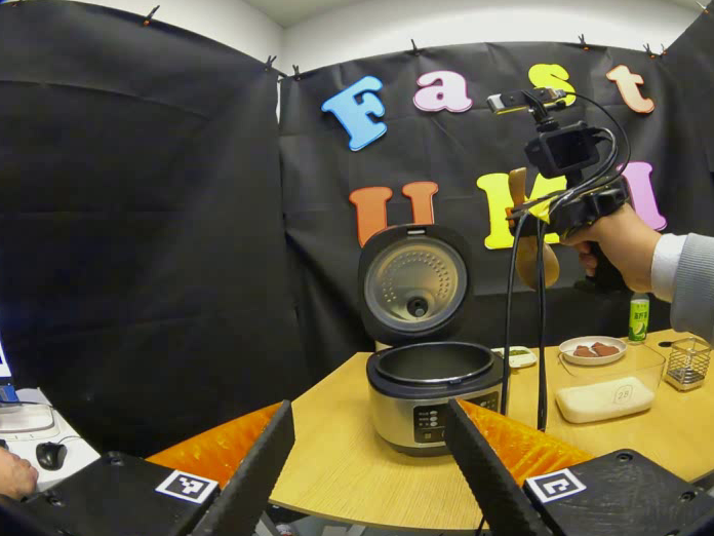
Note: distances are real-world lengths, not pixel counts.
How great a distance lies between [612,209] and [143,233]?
1.002m

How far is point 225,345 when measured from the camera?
0.965 m

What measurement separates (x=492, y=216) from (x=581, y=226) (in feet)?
2.778

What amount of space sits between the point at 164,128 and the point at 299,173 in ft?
1.873

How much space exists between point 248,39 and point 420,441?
246.3 centimetres

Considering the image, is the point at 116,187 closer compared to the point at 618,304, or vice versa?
the point at 116,187

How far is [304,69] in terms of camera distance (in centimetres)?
125.6

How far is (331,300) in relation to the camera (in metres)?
1.204

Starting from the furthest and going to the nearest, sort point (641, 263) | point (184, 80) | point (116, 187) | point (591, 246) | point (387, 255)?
1. point (184, 80)
2. point (116, 187)
3. point (387, 255)
4. point (591, 246)
5. point (641, 263)

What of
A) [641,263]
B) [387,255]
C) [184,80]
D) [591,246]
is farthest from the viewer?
[184,80]

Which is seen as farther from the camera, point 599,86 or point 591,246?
point 599,86

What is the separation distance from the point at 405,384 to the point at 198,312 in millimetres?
724

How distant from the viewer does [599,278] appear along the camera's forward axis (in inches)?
10.88

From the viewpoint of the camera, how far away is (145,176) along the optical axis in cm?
76.2

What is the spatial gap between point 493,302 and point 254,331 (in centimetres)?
82.8

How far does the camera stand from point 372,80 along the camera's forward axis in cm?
114.8

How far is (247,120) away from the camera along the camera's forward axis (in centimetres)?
108.0

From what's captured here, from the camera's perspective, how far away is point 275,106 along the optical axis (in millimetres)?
1201

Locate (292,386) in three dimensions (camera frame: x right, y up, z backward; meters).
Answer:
(-0.252, -0.516, -1.162)

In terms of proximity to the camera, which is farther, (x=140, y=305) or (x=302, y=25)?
(x=302, y=25)

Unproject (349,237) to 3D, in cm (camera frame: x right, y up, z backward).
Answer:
(-2.9, 12.5, -118.4)

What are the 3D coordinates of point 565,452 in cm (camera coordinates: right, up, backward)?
(7.4, -7.7, -8.2)

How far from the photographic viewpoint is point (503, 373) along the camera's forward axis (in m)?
0.414
